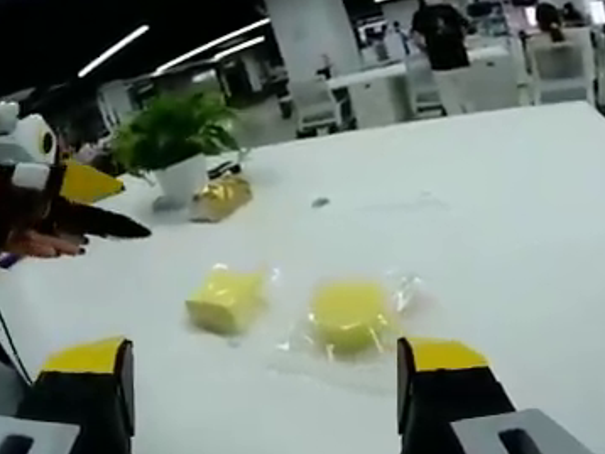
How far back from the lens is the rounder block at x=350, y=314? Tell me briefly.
Maybe 13.7 in.
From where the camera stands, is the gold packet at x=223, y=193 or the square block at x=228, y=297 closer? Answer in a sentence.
The square block is nearer.
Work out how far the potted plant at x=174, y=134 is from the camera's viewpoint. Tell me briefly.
Depth: 34.1 in.
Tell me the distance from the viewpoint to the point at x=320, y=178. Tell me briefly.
Around 34.4 in.
